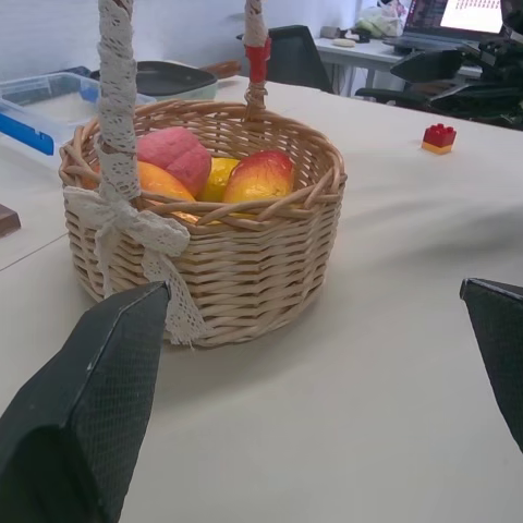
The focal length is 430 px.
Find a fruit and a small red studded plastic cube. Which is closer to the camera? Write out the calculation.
Fruit: at (264, 177), depth ≈ 28.4 cm
Small red studded plastic cube: at (438, 138), depth ≈ 60.8 cm
Compare the depths: 28.4 < 60.8
Closer: fruit
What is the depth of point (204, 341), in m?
0.264
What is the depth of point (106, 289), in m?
0.242
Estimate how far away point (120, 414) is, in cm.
7.0
